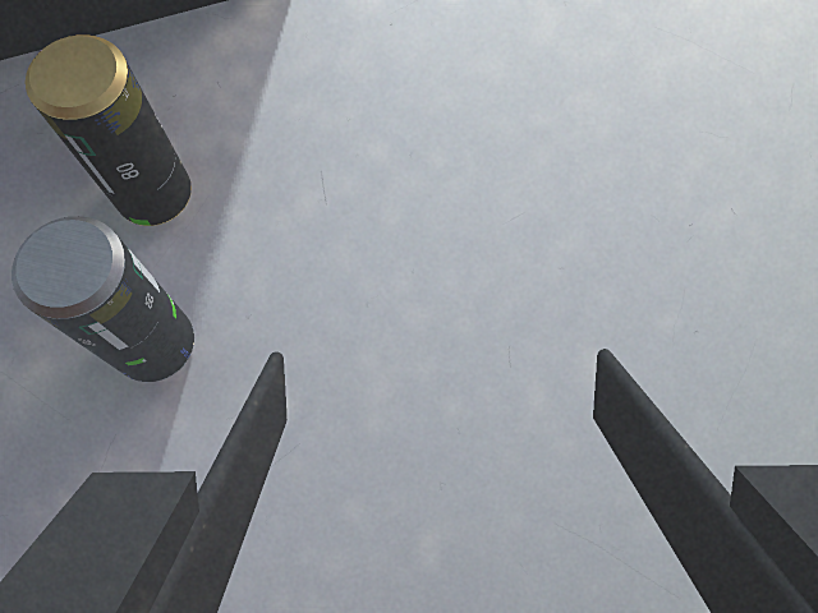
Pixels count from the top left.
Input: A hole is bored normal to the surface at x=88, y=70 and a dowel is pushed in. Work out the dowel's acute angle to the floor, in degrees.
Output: 90°
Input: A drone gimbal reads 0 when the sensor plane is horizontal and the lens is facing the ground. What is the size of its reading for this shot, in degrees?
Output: 20°
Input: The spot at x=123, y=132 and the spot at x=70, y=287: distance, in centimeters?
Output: 11 cm
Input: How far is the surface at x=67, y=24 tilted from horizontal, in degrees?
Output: 90°
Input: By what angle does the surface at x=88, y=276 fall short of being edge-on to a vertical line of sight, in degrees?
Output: 90°
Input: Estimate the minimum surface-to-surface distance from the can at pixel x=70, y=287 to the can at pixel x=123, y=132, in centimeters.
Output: 6 cm
